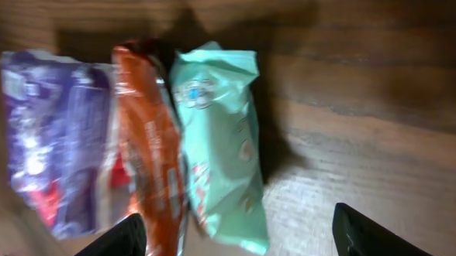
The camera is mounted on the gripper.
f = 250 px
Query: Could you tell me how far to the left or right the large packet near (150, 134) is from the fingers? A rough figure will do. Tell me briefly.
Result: Best guess: 5 cm left.
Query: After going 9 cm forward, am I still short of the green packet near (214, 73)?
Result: nope
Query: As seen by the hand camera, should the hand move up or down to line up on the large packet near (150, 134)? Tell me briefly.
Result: Up from the camera's view.
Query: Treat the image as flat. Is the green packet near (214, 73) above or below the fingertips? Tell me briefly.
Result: The green packet near (214, 73) appears above the fingertips in the image.
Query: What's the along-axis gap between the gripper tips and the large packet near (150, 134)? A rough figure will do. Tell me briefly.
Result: 6 cm in the pointing direction.
